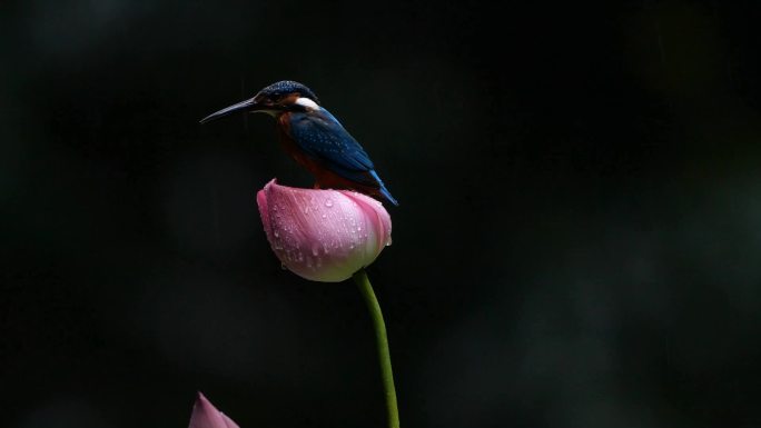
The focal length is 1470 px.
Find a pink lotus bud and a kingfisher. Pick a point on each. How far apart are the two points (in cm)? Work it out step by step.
Pink lotus bud: at (323, 230), depth ≈ 93.9 cm
Kingfisher: at (314, 138), depth ≈ 100.4 cm
Gap in the image plane ≈ 6.3 cm
Depth gap = 100.4 - 93.9 = 6.5 cm
Straight-line distance = sqrt(gap in the image plane^2 + depth gap^2) = sqrt(6.3^2 + 6.5^2) = 9.1 cm
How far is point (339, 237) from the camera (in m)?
0.944
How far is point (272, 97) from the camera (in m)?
1.017
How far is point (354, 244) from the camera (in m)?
0.944
